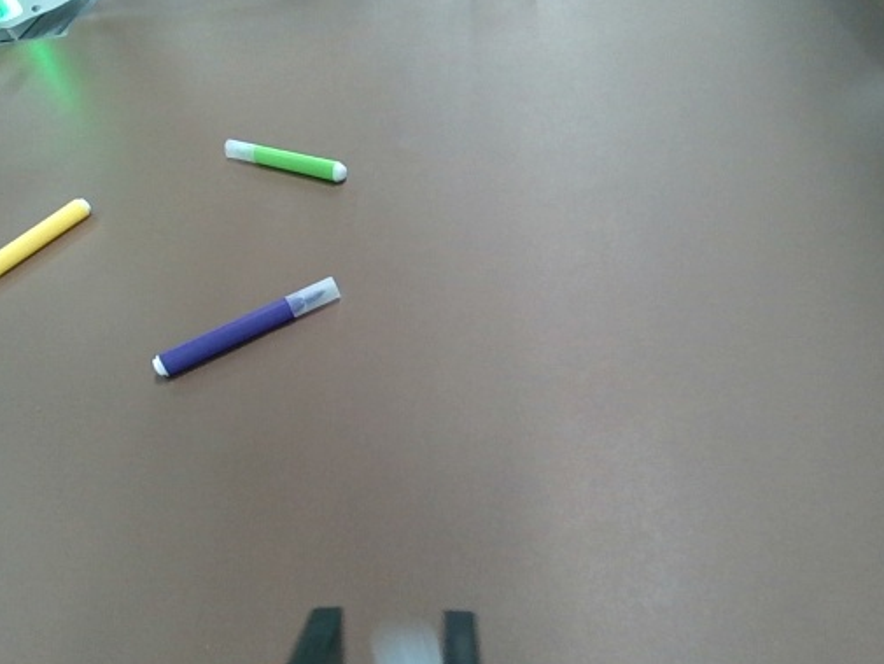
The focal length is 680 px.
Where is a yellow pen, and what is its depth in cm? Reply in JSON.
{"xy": [77, 209], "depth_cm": 58.2}
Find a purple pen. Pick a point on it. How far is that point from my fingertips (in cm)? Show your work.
Where the fingertips would meet: at (397, 652), depth: about 16.4 cm
Purple pen: at (265, 319), depth: about 45.5 cm
Ahead = object depth - fingertip depth = 45.5 - 16.4 = 29.1 cm
Right of the fingertips: about -10.8 cm
Down from the fingertips: about -11.7 cm
Total distance = sqrt(ahead^2 + right^2 + down^2) = sqrt(29.1^2 + (-10.8)^2 + (-11.7)^2) = 33.2 cm
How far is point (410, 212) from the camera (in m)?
0.521
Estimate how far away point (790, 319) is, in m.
0.400
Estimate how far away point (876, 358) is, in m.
0.374
